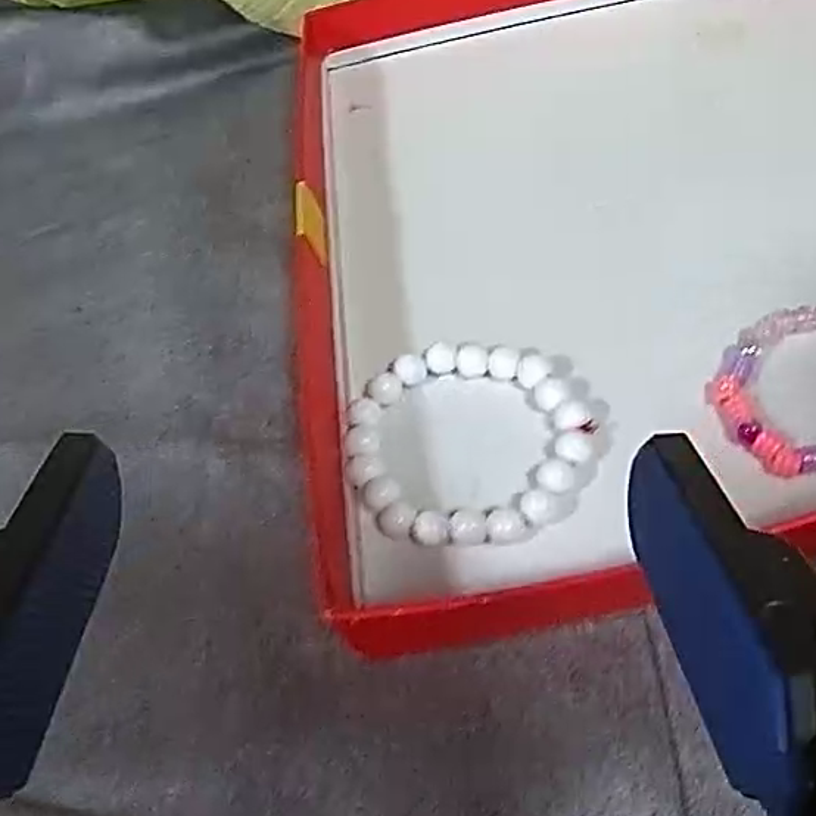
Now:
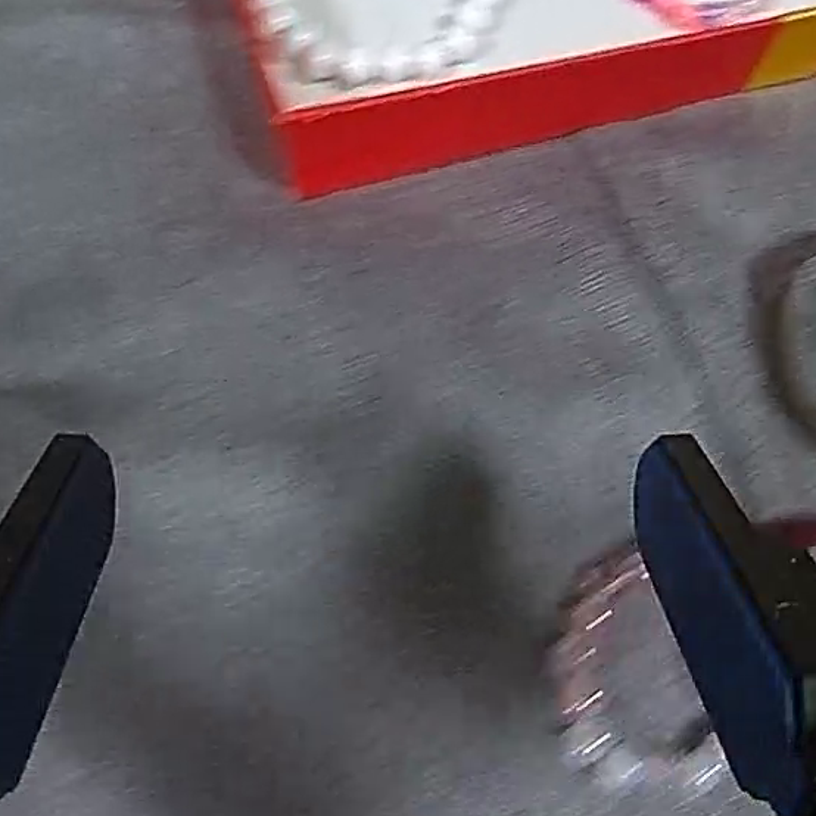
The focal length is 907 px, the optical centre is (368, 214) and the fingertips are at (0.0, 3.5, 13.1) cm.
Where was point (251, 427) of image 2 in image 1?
out of view
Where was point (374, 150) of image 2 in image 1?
[427, 638]
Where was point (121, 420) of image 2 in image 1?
out of view
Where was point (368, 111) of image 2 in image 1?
[429, 613]
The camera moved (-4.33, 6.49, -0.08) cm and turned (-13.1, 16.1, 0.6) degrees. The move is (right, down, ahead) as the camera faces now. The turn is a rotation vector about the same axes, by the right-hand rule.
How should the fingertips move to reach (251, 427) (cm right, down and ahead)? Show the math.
Same point in image 1: out of view, so can't triangulate
Estimated depth ≈ 16.7 cm
Right of the camera = (x - centre x) × depth / focal length = (251 - 368) × 16.7 / 907 = -2.2 cm
Down from the camera = (y - centre y) × depth / focal length = (427 - 214) × 16.7 / 907 = 3.9 cm
Offset = (right, down, depth) - fingertips = (-2.2, 3.9, 16.7) - (0.0, 3.5, 13.1) = (-2.2, 0.4, 3.6) cm
Would closing now pinch that exact spot? no
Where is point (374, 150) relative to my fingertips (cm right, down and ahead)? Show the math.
Same point in image 1: (427, 638)
Lens distortion: too large to triangulate
Estimated depth ≈ 20.0 cm
Right of the camera = (x - centre x) × depth / focal length = (374 - 368) × 20.0 / 907 = 0.1 cm
Down from the camera = (y - centre y) × depth / focal length = (150 - 214) × 20.0 / 907 = -1.4 cm
Offset = (right, down, depth) - fingertips = (0.1, -1.4, 20.0) - (0.0, 3.5, 13.1) = (0.1, -4.9, 6.9) cm
Would closing now pinch that exact spot? no
